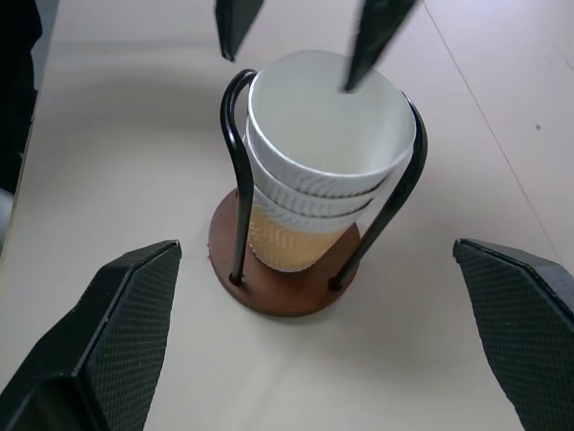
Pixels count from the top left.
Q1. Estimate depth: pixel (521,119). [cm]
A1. 37.7 cm

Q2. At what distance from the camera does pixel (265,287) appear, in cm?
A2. 24.7 cm

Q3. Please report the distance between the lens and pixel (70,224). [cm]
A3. 25.4 cm

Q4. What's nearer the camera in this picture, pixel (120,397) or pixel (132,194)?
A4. pixel (120,397)

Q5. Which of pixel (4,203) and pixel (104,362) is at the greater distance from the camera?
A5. pixel (4,203)

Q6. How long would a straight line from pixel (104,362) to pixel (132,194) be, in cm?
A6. 23.0 cm

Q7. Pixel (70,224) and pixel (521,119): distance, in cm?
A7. 40.1 cm

